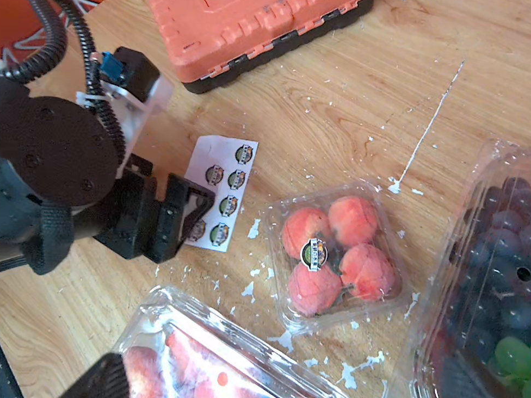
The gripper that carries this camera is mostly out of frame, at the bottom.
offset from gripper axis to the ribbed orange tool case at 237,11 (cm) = left by 6 / up by 4
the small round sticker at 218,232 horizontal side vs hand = left
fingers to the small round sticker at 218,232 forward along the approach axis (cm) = 23
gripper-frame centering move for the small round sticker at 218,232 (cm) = left by 7 / down by 13
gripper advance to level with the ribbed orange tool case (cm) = 41
